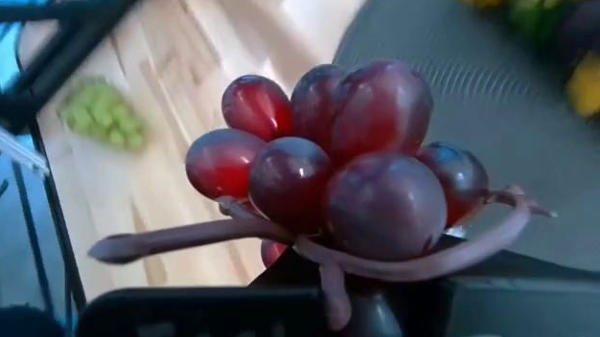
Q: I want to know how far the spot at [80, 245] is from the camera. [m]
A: Approximately 0.410 m.
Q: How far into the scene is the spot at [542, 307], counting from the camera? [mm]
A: The depth is 35 mm.
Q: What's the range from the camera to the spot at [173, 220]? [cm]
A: Close to 35.2 cm.
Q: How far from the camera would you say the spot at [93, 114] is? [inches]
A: About 14.1 in from the camera.
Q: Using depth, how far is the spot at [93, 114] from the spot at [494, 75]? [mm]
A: My estimate is 407 mm.
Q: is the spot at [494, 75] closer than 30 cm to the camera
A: Yes.
